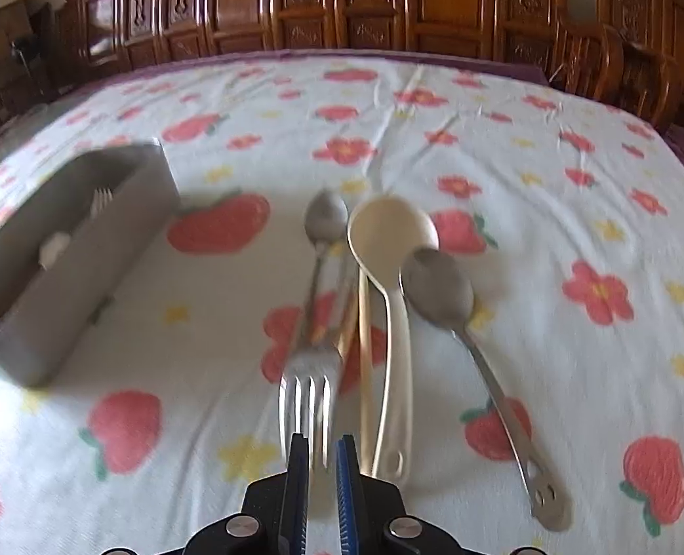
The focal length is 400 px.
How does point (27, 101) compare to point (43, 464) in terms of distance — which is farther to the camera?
point (27, 101)

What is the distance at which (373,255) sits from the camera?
0.227 m

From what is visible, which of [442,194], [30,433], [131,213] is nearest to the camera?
[30,433]

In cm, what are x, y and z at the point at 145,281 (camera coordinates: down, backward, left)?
(-0.1, -25.1, 13.2)

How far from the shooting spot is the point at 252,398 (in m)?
0.185

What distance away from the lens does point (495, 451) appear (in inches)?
6.31

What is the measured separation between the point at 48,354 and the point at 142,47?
5.417 feet

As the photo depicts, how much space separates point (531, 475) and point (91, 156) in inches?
16.11

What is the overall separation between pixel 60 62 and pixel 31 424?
2108 millimetres

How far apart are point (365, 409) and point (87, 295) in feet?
0.619

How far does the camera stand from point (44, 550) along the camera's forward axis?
12.3 cm

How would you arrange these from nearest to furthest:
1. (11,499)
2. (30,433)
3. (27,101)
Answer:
(11,499), (30,433), (27,101)

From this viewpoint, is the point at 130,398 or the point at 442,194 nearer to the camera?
the point at 130,398

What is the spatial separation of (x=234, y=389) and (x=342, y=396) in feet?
0.177

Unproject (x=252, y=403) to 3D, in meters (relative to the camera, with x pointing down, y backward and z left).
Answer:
(0.060, -0.184, 0.043)

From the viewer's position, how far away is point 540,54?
3.210ft

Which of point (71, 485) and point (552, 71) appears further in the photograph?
point (552, 71)

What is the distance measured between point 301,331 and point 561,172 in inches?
11.74

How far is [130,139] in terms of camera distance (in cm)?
45.0

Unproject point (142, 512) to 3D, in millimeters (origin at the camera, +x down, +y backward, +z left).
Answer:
(103, -143, 90)

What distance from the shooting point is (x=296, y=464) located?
98 mm

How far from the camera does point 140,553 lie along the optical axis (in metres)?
0.129

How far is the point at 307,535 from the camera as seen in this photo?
0.454ft
